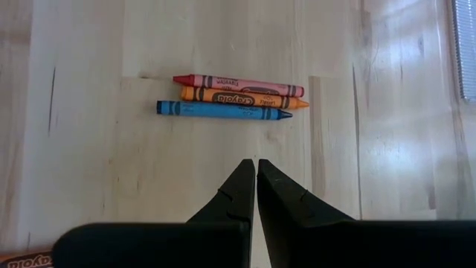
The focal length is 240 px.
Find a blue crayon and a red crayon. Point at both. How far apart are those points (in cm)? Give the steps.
Blue crayon: at (171, 108), depth ≈ 14.4 cm
Red crayon: at (194, 80), depth ≈ 15.0 cm
Difference in the image plane ≈ 2.2 cm
Depth difference = 15.0 - 14.4 = 0.6 cm
Total distance = sqrt(difference in the image plane^2 + depth difference^2) = sqrt(2.2^2 + 0.6^2) = 2.3 cm
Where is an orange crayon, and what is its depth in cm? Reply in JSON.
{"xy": [201, 94], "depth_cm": 15.1}
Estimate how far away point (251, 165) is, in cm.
9.9
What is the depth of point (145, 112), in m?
0.146
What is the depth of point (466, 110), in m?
0.241
